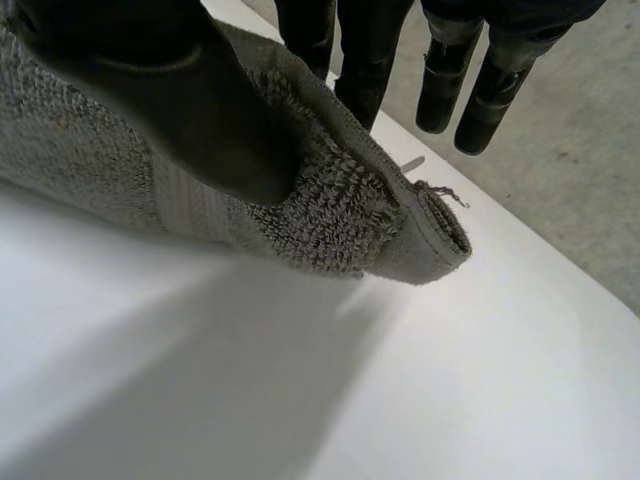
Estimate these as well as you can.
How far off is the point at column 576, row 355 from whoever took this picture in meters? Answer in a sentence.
It's about 0.372 m away.
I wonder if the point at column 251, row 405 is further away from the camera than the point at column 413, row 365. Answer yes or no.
No.
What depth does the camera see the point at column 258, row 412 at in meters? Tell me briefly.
Estimated at 0.182 m.
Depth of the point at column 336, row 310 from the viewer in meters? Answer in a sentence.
It's about 0.245 m away.
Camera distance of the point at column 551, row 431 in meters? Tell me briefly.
Depth: 0.277 m.
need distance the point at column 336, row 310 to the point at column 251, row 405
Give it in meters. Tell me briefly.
~0.082 m
